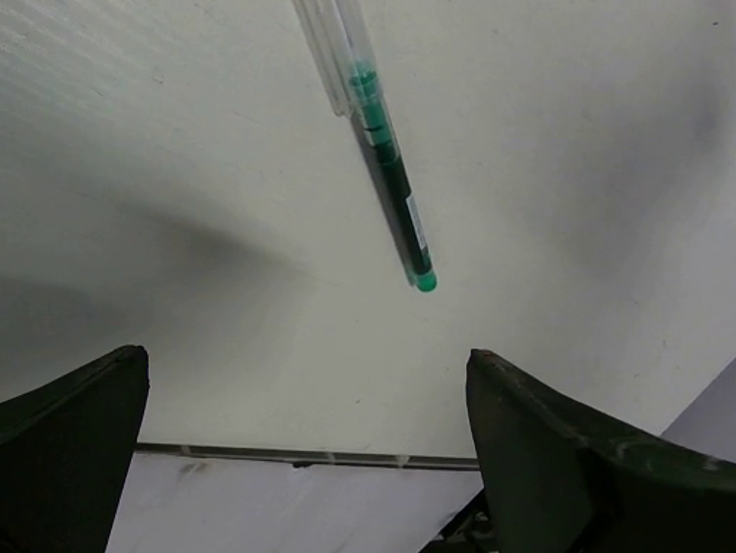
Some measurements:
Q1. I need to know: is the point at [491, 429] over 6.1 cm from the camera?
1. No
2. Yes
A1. 2. Yes

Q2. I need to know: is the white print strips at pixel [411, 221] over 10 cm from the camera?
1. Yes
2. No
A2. 1. Yes

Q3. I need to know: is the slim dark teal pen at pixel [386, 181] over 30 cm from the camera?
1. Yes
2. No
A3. 2. No

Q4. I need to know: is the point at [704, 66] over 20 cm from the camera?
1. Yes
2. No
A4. 1. Yes

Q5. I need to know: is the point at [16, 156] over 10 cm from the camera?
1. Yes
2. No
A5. 1. Yes

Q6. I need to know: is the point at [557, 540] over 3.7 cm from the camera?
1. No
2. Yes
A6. 2. Yes

